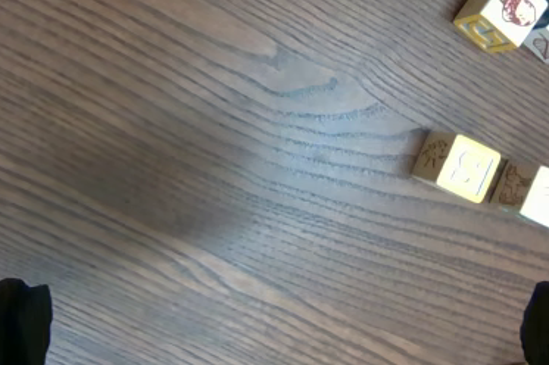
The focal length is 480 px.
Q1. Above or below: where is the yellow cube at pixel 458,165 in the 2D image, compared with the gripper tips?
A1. Above

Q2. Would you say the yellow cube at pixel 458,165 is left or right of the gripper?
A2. right

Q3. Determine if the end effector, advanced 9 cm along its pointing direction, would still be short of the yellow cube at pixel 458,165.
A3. Yes

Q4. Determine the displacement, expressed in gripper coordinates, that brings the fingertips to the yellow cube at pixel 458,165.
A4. 10.4 cm right, then 5.5 cm down, then 15.8 cm forward

